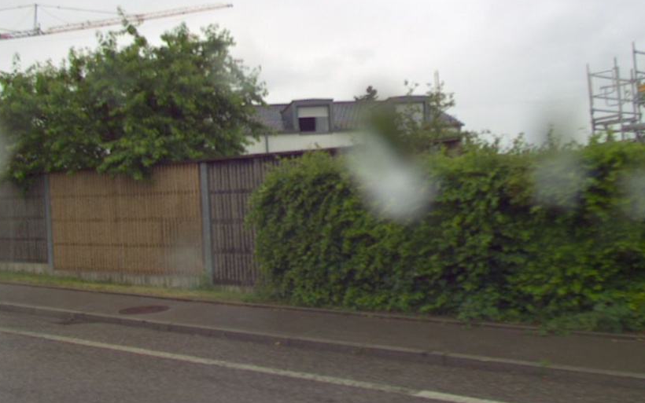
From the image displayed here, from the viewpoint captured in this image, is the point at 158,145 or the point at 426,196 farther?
the point at 158,145

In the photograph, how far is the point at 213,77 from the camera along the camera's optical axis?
1979 centimetres

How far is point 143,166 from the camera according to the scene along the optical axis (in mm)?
15637

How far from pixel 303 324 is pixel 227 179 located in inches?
194

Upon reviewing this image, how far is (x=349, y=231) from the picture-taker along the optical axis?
436 inches

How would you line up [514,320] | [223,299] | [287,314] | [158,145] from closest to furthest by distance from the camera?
1. [514,320]
2. [287,314]
3. [223,299]
4. [158,145]

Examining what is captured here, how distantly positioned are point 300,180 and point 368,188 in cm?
112

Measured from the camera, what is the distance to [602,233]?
9.50 metres

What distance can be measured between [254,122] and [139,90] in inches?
111

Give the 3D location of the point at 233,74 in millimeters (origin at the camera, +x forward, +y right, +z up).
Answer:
(18806, -2177, 2975)

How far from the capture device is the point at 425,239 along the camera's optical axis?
10521mm

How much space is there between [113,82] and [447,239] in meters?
9.80

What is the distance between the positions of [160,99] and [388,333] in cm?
811

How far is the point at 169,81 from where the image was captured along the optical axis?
54.4 feet

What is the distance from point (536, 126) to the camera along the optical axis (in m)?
9.79

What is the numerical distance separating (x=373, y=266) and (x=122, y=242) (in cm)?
770

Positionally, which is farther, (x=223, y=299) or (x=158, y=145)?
(x=158, y=145)

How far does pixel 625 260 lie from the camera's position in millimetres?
9396

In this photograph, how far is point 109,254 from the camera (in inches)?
668

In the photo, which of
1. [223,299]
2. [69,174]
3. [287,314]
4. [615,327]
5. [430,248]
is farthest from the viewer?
[69,174]

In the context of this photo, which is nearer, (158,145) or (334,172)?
(334,172)

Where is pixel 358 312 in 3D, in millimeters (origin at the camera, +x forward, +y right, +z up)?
(10896, 480, -1489)

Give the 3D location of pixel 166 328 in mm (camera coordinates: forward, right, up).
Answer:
(10600, -2148, -1700)
